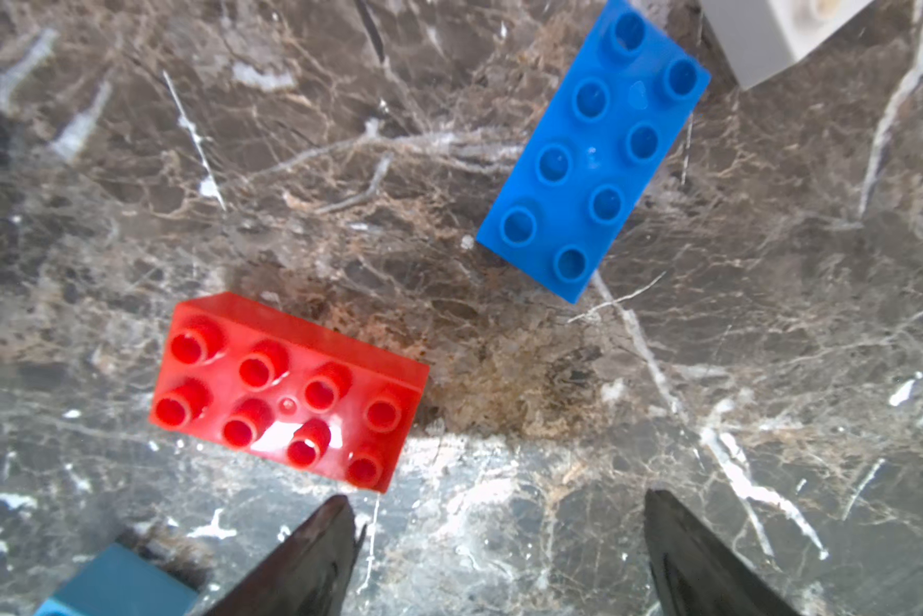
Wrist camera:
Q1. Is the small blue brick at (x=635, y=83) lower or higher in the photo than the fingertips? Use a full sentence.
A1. The small blue brick at (x=635, y=83) is higher in the photo.

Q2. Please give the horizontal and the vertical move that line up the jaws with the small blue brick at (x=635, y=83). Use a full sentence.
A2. Depth aside, aligning with the small blue brick at (x=635, y=83) needs a move of 0.033 m to the right and 0.096 m up.

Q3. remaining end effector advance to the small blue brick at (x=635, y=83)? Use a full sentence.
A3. The along-axis distance from the fingertips to the small blue brick at (x=635, y=83) works out to 0.039 m.

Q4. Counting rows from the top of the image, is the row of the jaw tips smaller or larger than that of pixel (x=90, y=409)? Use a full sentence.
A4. The row number is larger for the jaw tips.

